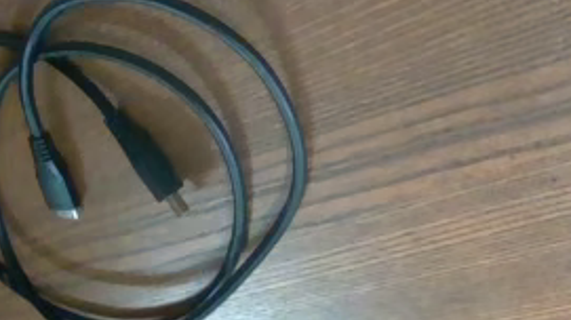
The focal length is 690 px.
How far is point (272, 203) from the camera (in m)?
0.287
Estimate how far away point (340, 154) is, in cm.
26.7
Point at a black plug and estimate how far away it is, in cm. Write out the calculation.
Pixel: (152, 167)
Edge pixels: (115, 110), (184, 213)
Size in pixels = √((184 − 115)² + (213 − 110)²) = 124 px
Real size ≈ 5.5 cm
Distance = focal length × real size / size in pixels = 690 × 5.5 / 124 = 30.6 cm
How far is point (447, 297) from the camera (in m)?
0.279
